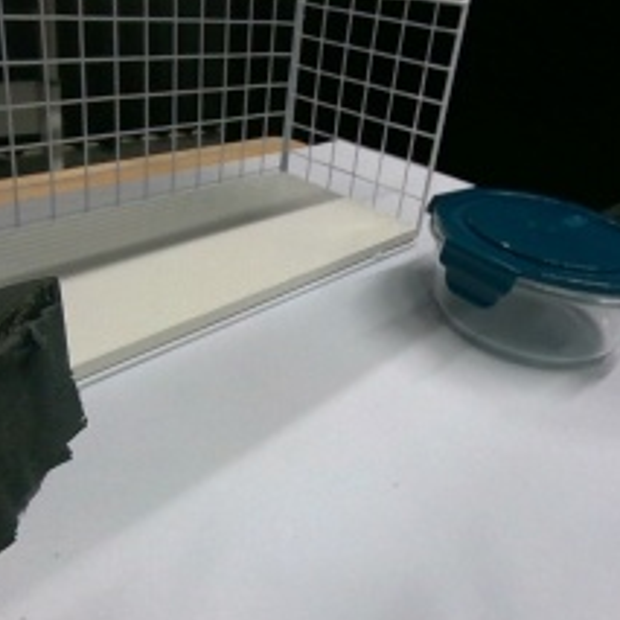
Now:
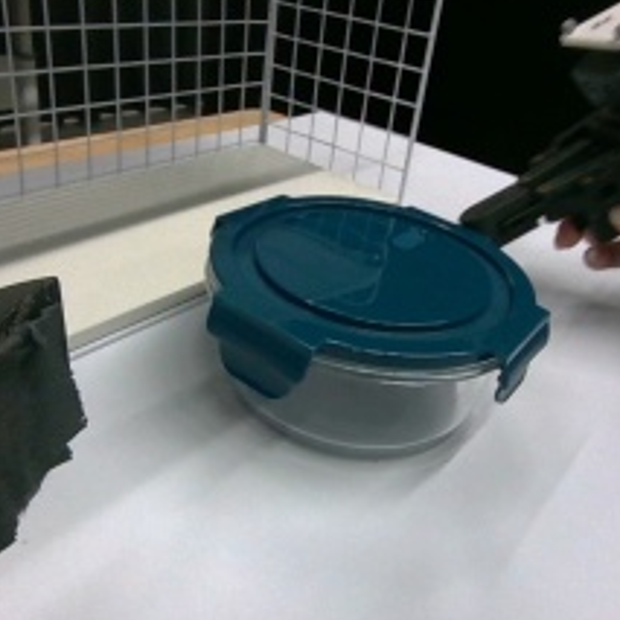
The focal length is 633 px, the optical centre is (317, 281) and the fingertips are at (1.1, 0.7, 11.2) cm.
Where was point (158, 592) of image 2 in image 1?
[181, 600]
